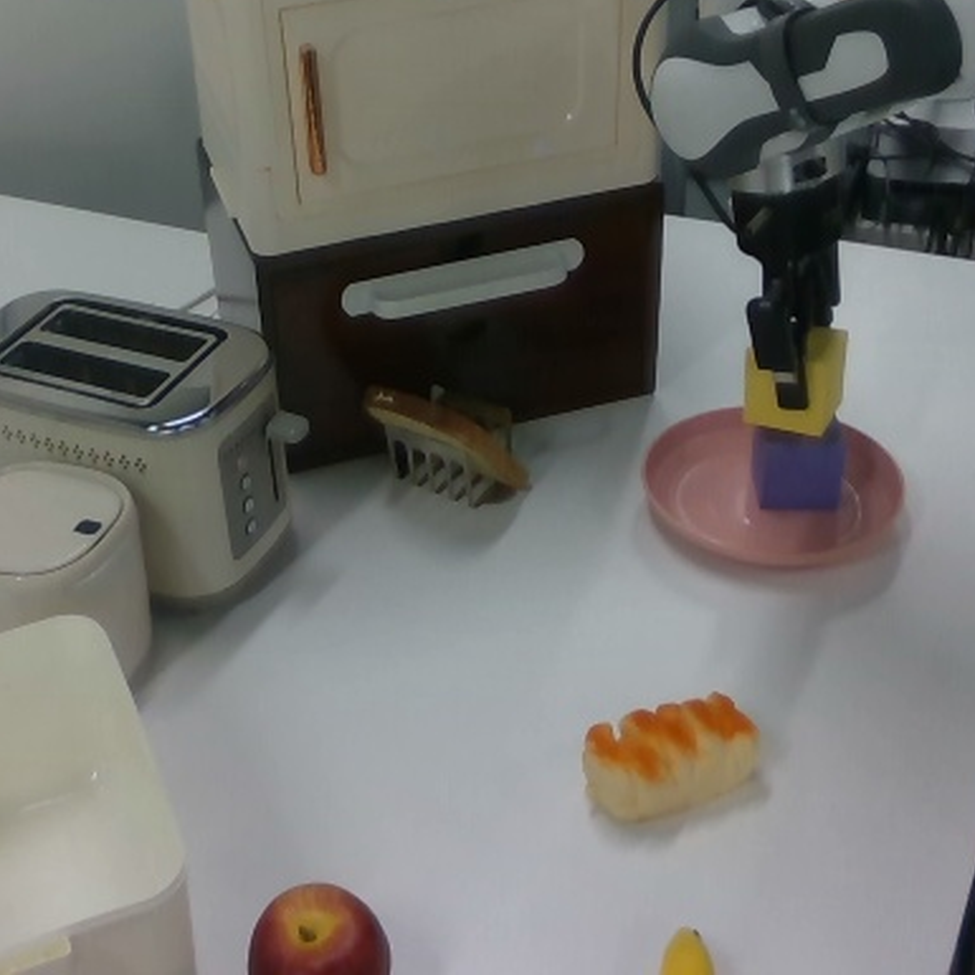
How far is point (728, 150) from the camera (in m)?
0.954
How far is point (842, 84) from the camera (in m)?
0.844
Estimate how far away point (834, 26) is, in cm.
83.5
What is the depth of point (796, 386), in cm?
114.8
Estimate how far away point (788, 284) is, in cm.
111.7
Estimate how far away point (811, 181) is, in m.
1.080
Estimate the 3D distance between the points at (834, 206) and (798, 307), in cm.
7.9
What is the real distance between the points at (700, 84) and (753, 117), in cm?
4.4
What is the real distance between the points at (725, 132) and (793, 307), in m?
0.236
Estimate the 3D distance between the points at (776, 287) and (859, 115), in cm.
17.7
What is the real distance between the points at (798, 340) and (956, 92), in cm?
35.4
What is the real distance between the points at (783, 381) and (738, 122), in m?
0.287
